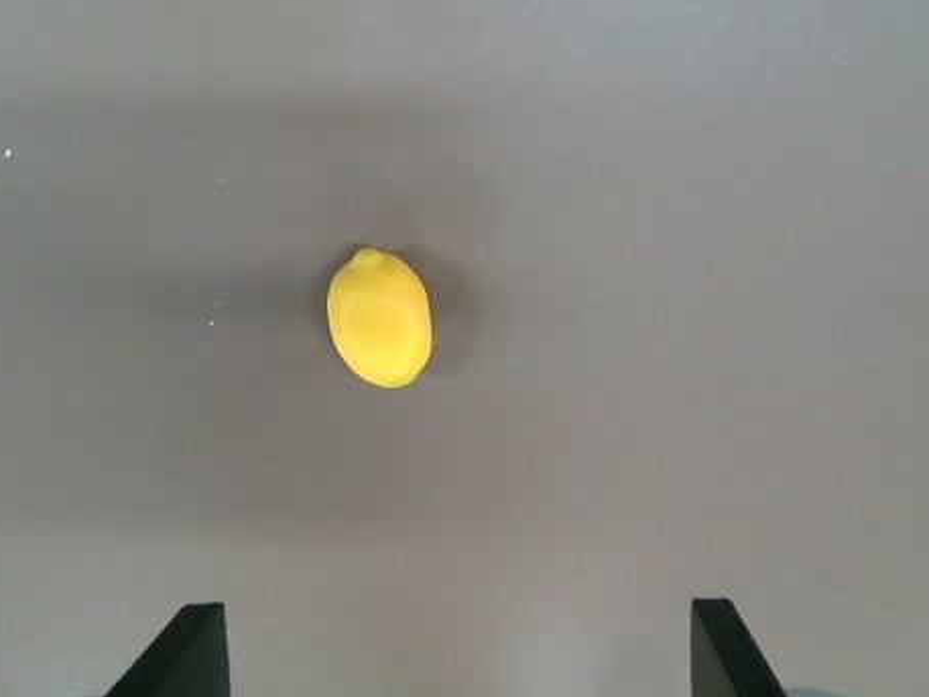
Looking at this frame, how far are the fingertips from the lemon? Spell it out. Answer: thirteen inches
